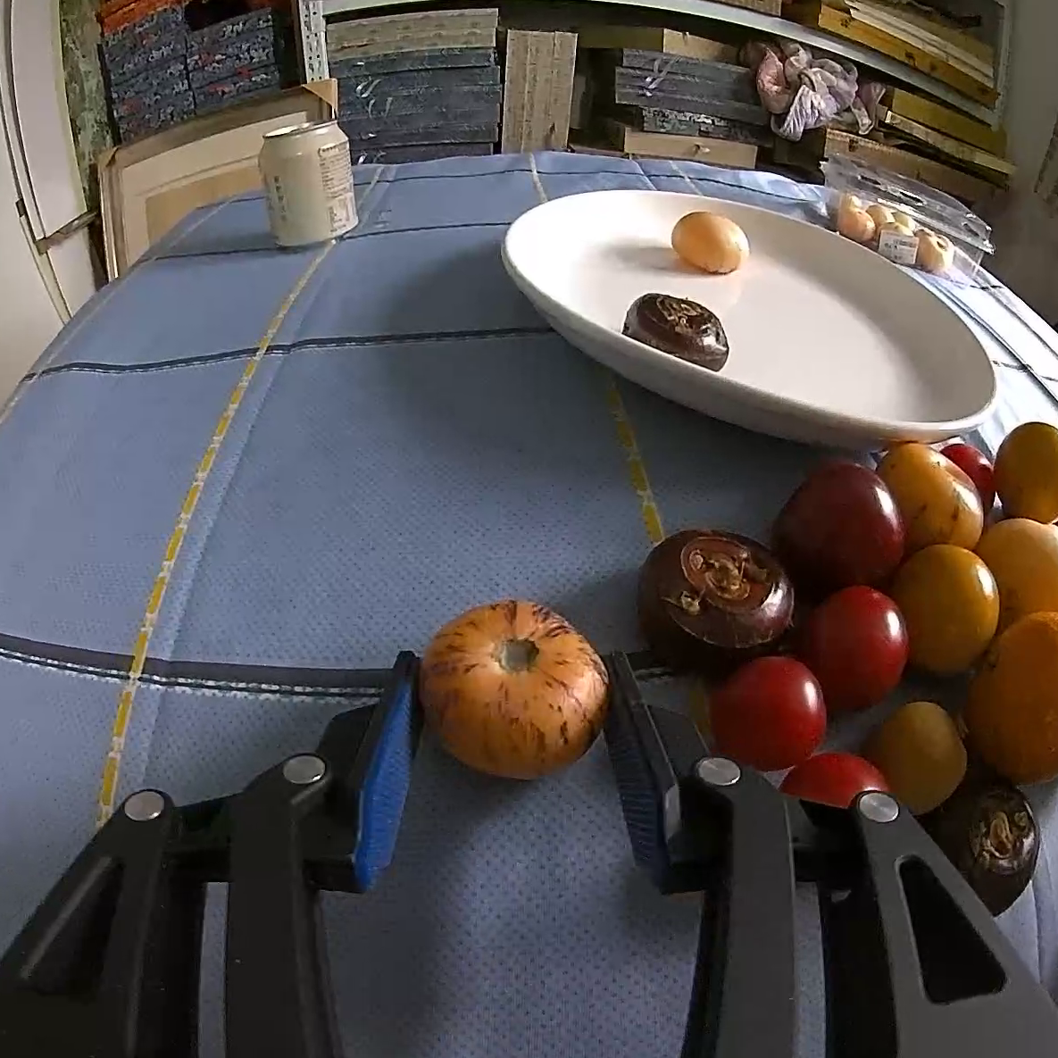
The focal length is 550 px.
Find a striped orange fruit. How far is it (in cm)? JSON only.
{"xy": [514, 687], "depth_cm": 10.2}
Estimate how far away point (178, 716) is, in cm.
12.1
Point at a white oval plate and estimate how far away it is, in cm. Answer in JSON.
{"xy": [850, 366], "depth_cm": 22.0}
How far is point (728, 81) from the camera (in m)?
0.910
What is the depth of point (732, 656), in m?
0.119
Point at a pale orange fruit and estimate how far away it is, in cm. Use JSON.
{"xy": [709, 241], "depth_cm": 26.2}
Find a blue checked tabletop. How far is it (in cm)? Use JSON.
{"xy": [377, 473], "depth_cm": 18.0}
